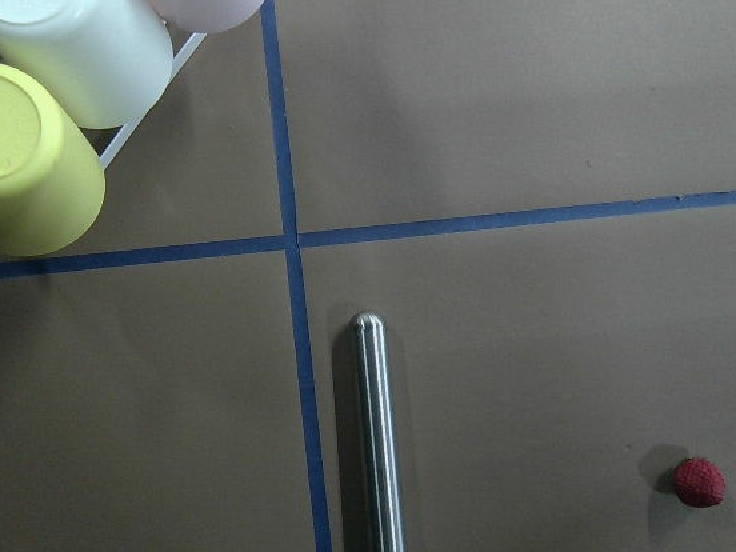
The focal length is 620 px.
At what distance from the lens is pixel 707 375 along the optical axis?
0.419 m

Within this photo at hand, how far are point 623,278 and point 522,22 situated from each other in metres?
0.187

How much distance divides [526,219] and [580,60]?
0.117 meters

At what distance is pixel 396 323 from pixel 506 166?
0.421ft

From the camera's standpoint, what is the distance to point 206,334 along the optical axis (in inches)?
15.36

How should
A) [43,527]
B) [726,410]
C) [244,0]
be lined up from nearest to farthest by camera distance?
1. [244,0]
2. [43,527]
3. [726,410]

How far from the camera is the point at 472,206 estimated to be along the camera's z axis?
0.412m

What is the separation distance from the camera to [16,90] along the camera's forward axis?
0.782ft

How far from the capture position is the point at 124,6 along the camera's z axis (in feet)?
0.871

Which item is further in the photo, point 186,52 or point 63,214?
point 186,52

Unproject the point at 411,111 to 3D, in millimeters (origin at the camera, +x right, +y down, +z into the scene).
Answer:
(29, -110, 412)

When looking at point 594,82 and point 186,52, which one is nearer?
point 186,52

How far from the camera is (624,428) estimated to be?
1.350 feet

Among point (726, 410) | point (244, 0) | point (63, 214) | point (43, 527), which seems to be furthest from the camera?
point (726, 410)

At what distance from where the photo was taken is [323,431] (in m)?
0.393

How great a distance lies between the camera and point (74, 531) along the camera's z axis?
0.375 meters

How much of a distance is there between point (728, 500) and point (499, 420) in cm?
16.4

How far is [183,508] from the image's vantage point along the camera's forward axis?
38.2cm

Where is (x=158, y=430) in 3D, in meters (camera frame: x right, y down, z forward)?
(-0.130, 0.096, 0.383)

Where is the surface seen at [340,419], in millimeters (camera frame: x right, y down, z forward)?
(-17, 91, 394)

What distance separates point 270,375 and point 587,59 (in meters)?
0.301

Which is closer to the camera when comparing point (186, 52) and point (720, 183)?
point (186, 52)

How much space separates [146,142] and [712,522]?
0.445 meters
